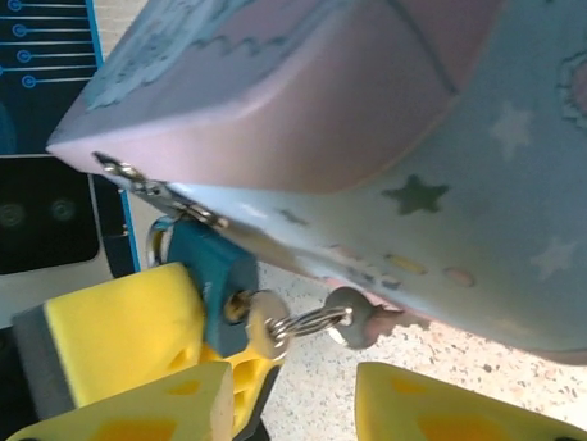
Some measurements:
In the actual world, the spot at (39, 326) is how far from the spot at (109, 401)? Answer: Around 5.8 cm.
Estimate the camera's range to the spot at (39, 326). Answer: Around 12.1 cm.
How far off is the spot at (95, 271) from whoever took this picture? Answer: Around 18.8 cm.
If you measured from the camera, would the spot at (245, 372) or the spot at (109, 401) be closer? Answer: The spot at (109, 401).
